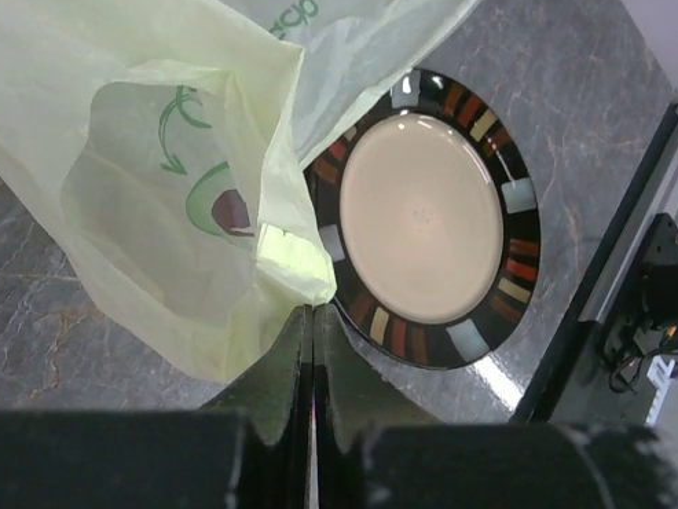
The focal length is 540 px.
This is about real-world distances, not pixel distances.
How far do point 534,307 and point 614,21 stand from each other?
0.361m

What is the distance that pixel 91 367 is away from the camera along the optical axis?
28.7 centimetres

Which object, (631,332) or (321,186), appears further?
(631,332)

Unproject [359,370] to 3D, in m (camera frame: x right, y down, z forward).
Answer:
(0.004, 0.021, 0.099)

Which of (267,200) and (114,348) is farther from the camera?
(114,348)

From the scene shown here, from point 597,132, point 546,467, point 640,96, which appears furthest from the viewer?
point 640,96

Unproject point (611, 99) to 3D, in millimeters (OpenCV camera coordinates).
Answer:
(293, -167, 585)

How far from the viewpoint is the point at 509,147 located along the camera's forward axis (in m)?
0.449

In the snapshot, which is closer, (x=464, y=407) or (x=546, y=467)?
(x=546, y=467)

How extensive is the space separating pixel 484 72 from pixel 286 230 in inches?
15.72

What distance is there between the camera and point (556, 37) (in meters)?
0.546

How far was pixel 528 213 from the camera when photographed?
17.82 inches

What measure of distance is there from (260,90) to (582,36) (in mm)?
526

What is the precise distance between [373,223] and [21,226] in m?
0.220

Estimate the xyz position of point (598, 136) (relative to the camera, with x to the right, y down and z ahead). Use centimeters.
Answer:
(26.9, -12.2, 56.4)

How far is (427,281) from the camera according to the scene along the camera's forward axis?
1.326 feet

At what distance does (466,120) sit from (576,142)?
0.568ft

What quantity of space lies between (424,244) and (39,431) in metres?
0.384

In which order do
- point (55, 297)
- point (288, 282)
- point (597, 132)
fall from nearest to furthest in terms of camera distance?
1. point (288, 282)
2. point (55, 297)
3. point (597, 132)

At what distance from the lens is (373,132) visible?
1.278 feet

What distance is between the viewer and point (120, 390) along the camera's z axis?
29.4 centimetres

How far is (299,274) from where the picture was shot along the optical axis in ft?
0.459

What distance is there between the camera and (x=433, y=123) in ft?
1.384
